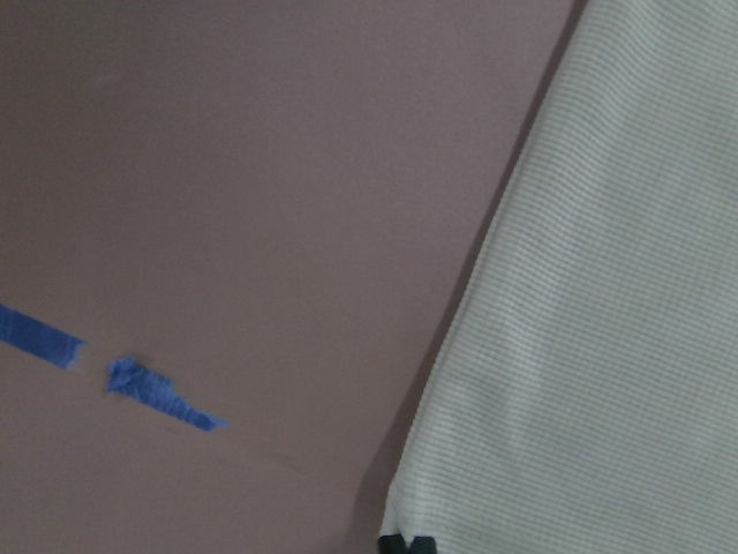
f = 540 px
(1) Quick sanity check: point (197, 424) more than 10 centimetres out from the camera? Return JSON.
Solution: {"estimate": true}
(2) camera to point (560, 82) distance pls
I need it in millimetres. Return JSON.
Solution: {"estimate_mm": 161}
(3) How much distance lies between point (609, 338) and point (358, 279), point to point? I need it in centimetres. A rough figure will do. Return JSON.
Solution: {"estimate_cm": 8}
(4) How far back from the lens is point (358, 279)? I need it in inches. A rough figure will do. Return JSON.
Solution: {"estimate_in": 6}
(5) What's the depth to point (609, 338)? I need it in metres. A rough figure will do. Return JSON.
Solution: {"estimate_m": 0.17}
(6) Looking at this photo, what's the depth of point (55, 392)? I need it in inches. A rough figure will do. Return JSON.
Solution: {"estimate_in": 6}
